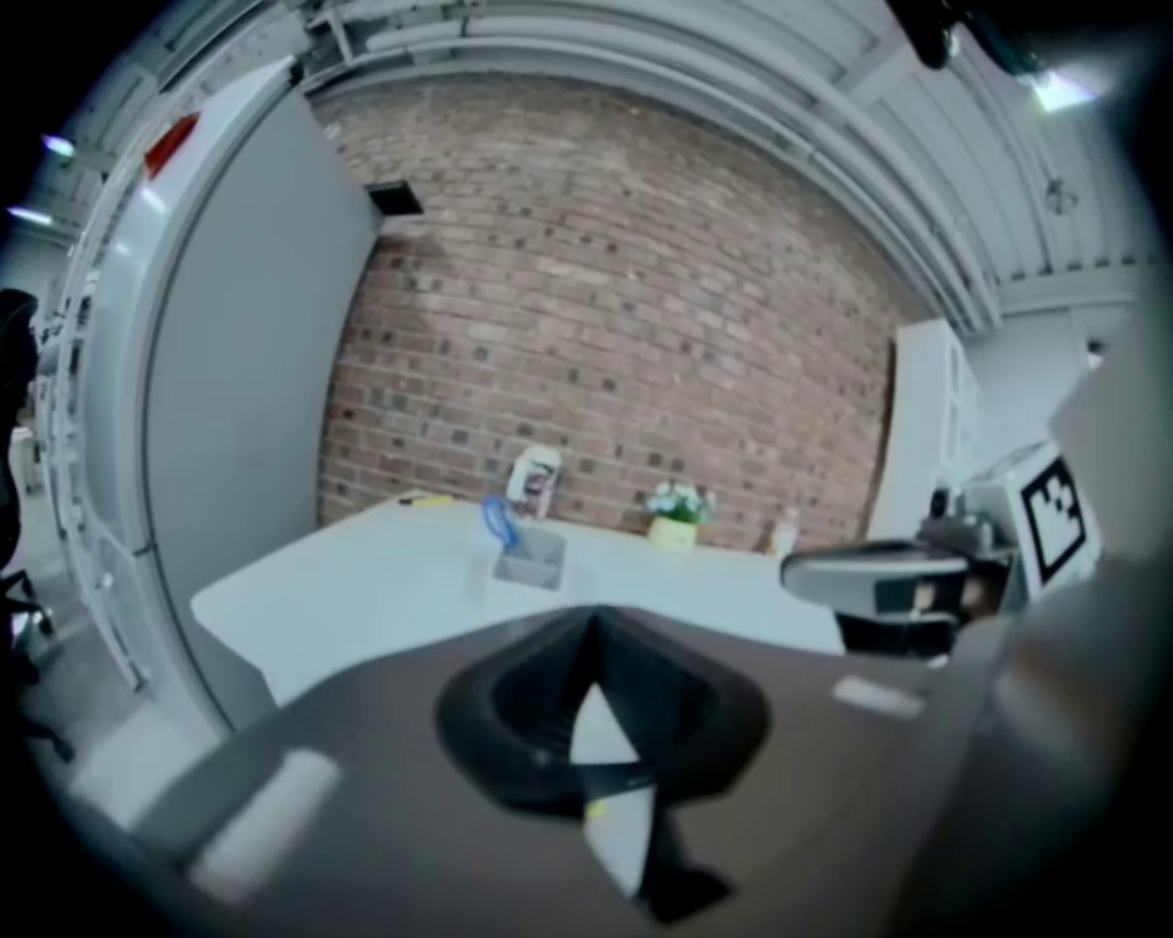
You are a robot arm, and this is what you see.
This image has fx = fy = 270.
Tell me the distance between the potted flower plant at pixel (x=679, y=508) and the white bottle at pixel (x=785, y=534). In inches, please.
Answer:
17.4 in
